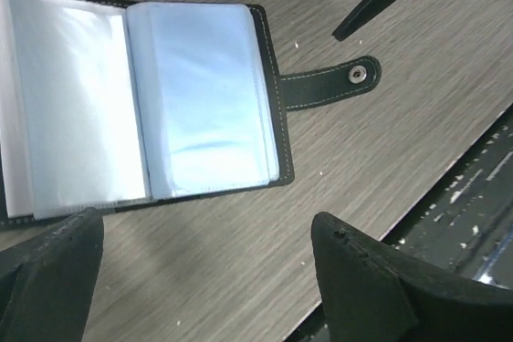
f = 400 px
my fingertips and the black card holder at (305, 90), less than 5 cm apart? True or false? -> false
